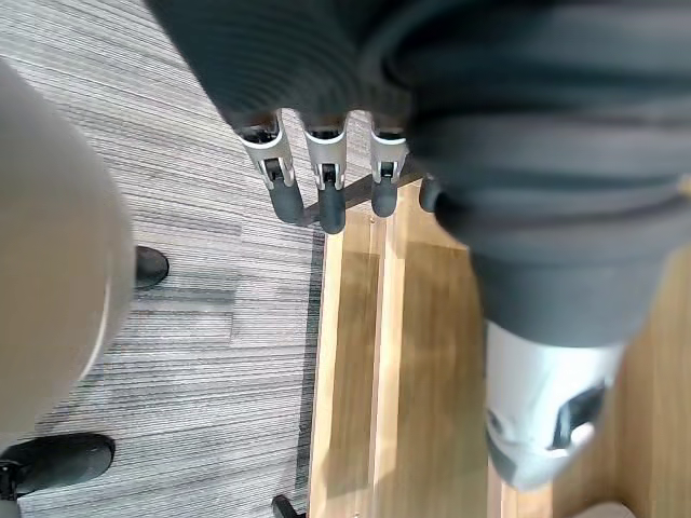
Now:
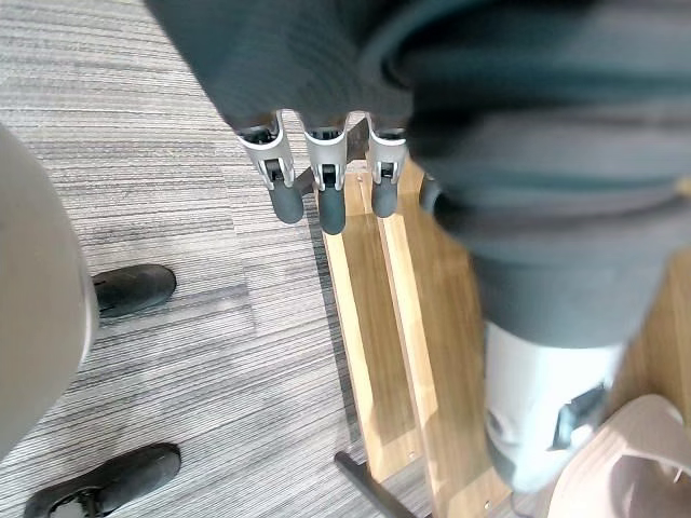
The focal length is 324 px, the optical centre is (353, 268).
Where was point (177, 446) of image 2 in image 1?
[113, 442]
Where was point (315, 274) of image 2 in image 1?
[305, 300]
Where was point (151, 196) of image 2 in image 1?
[172, 186]
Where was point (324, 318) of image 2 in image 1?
[302, 346]
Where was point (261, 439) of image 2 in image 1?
[202, 459]
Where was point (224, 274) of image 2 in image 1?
[216, 276]
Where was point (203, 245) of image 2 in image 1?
[205, 243]
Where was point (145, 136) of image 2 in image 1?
[184, 131]
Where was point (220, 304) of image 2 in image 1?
[203, 305]
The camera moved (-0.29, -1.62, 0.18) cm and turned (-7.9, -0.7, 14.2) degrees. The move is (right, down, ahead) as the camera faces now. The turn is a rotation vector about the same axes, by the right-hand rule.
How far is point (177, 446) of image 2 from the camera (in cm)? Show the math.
Same point in image 1: (113, 442)
Lens distortion: small
Corrected for the turn = (113, 442) rotated by (7.9, 0.7, -14.2) degrees = (176, 435)
Disparity in y = 435 − 446 = -11 px
Pixels from centre = 435 − 268 = 167 px
Depth = (focal length × move down − pixels from centre × move ahead) / disparity = (324 × (-1.62) − 167 × 0.18) / (-11) = (-524.88 − 30.06) / (-11) = -554.94 / (-11) = 50.4 cm
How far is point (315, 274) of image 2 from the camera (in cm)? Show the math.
Same point in image 1: (305, 300)
Lens distortion: small
Corrected for the turn = (305, 300) rotated by (7.9, 0.7, -14.2) degrees = (313, 266)
Disparity in y = 266 − 274 = -8 px, too small to triangulate
Estimated depth ≈ 64.3 cm
